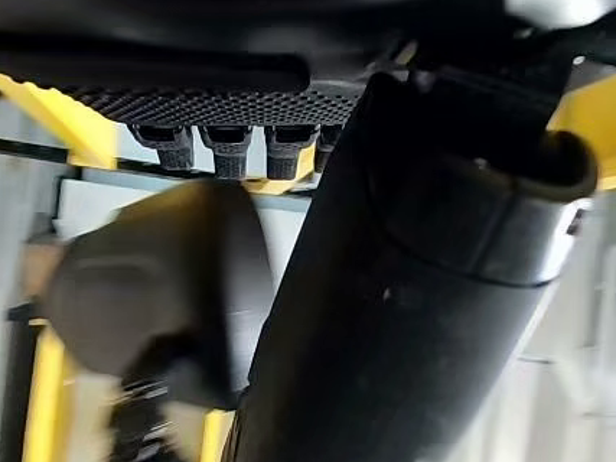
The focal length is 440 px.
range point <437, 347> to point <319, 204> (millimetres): 29
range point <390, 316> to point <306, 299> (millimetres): 14
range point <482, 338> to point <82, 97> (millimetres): 78
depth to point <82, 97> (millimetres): 74
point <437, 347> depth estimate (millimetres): 72
